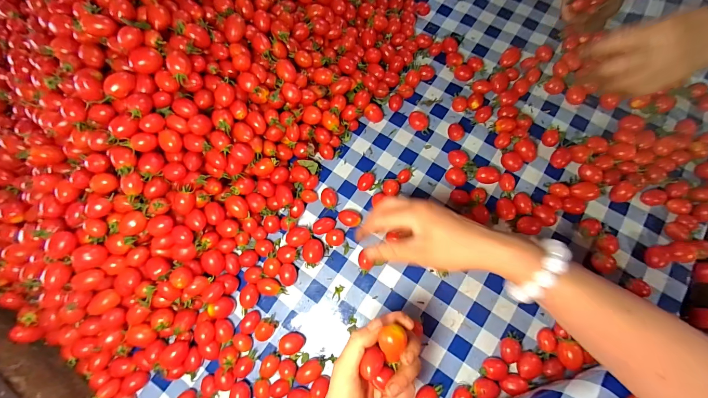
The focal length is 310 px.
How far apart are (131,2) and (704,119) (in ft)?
2.803

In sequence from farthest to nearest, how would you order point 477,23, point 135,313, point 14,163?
point 477,23, point 14,163, point 135,313

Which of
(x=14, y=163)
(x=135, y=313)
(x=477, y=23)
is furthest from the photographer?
(x=477, y=23)

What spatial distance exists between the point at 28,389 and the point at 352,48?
1.969ft

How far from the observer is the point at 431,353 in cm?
39.5

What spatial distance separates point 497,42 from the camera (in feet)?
1.813

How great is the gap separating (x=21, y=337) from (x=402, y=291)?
0.471 meters

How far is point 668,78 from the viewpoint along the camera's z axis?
0.386 m

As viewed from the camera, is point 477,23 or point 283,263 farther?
point 477,23

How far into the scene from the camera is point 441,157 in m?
0.481

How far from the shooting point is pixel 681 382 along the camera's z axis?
8.59 inches

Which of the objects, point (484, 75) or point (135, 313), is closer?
point (135, 313)

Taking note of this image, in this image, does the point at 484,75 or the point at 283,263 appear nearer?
the point at 283,263

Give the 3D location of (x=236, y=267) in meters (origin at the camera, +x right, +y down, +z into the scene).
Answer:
(-0.165, 0.096, 0.432)

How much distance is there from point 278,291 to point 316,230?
97 mm

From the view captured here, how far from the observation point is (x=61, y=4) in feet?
1.258

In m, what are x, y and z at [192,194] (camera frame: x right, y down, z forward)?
(-0.202, -0.006, 0.385)

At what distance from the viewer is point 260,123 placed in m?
0.424

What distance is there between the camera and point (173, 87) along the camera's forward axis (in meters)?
0.381

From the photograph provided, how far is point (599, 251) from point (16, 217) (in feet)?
2.511

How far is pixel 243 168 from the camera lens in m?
0.424

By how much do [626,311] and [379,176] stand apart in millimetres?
317

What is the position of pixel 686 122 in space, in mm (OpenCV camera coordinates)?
(517, -118, 477)
